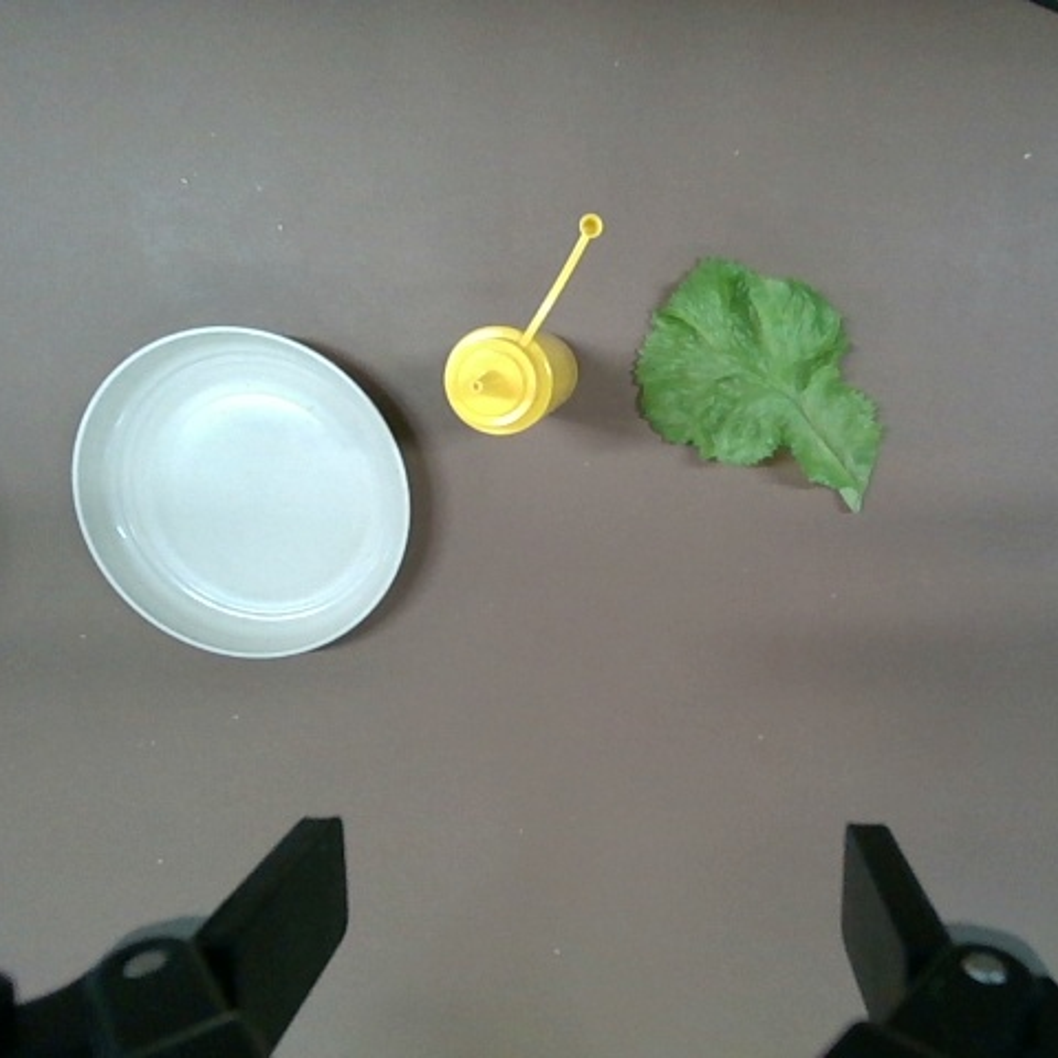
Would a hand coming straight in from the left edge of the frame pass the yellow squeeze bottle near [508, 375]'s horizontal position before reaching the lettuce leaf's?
yes
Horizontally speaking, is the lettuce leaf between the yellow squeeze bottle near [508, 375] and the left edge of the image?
no
